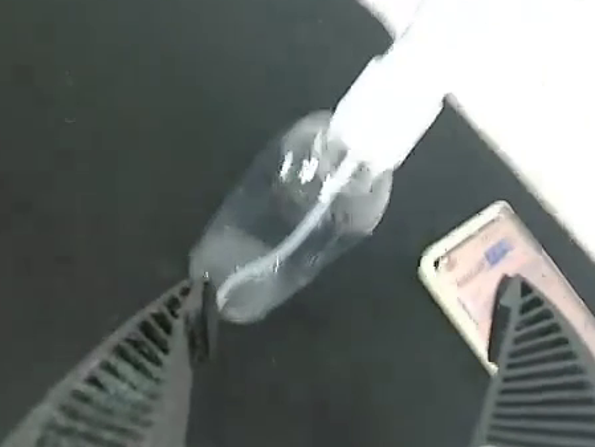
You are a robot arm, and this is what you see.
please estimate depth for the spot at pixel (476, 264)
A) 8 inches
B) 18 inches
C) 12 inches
C
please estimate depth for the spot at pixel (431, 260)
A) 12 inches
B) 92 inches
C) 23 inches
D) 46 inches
A
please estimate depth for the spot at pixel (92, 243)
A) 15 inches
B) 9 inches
B
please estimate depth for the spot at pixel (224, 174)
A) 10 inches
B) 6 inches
A
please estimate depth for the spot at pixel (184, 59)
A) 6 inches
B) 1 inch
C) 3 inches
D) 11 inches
D
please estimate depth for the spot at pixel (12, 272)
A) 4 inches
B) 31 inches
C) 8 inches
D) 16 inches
C
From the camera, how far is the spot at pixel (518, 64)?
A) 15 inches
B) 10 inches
A
